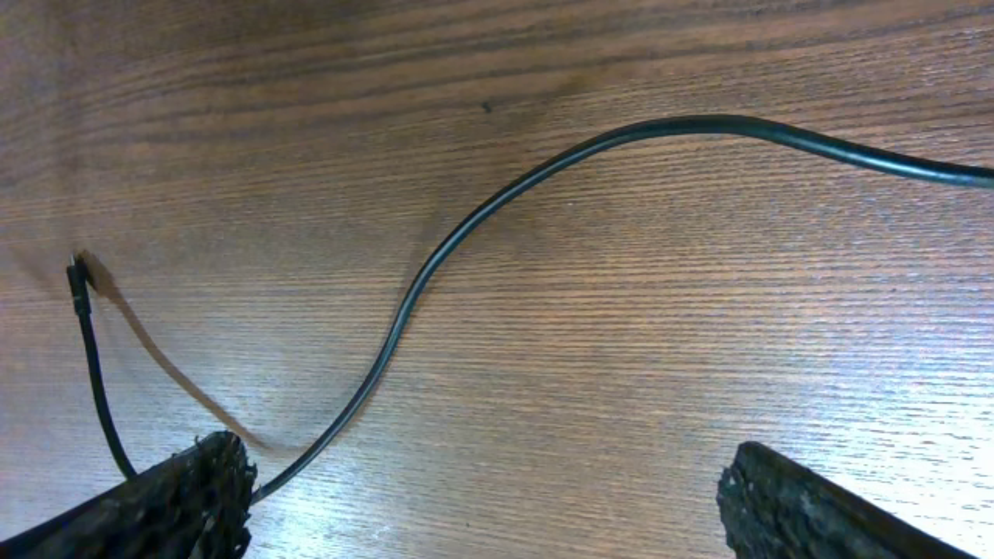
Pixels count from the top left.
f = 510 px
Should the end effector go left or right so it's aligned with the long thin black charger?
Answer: Right
